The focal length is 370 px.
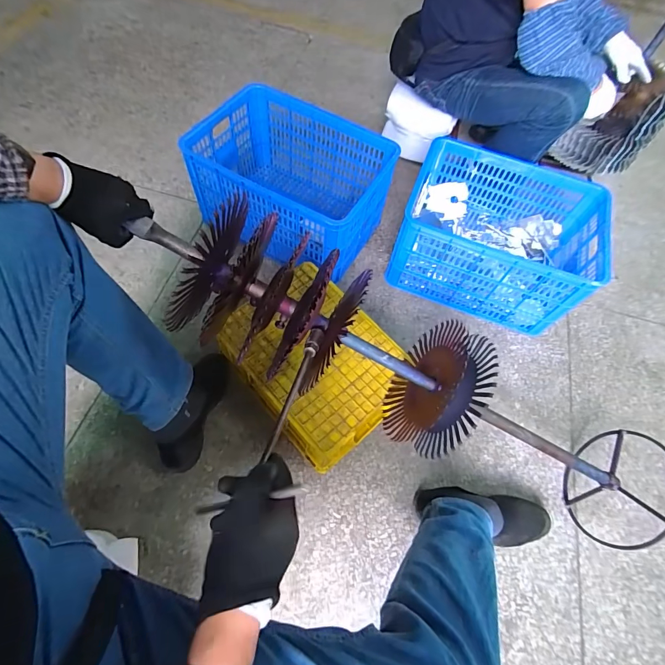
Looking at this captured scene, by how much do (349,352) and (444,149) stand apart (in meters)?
0.579

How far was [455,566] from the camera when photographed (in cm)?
51.1

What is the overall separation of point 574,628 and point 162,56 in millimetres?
1921

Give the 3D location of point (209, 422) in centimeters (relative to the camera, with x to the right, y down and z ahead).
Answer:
(-27.5, 20.0, 83.6)

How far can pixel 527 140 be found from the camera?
0.870m

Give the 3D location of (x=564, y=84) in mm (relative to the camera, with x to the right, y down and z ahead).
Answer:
(479, -511, 773)

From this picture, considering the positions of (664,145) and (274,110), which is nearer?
(274,110)

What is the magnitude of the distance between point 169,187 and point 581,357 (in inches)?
47.95

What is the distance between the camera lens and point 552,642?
673 millimetres

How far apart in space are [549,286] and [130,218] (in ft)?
2.669

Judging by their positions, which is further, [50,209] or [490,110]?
[490,110]

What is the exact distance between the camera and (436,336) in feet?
2.272

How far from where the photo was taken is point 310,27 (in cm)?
140.9

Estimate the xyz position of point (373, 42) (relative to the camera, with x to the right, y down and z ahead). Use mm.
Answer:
(146, -1029, 1331)

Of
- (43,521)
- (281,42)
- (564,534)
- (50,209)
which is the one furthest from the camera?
(281,42)

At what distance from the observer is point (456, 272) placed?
35.16 inches

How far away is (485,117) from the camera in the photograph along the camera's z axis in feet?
3.012

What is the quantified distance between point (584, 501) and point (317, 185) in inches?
41.25

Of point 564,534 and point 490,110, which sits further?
point 490,110

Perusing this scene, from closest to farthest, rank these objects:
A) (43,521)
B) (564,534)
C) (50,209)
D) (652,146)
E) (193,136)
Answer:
(43,521) → (50,209) → (564,534) → (193,136) → (652,146)

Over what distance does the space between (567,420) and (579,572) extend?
306mm

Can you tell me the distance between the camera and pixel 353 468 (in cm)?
81.2

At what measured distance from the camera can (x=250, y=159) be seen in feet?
3.707
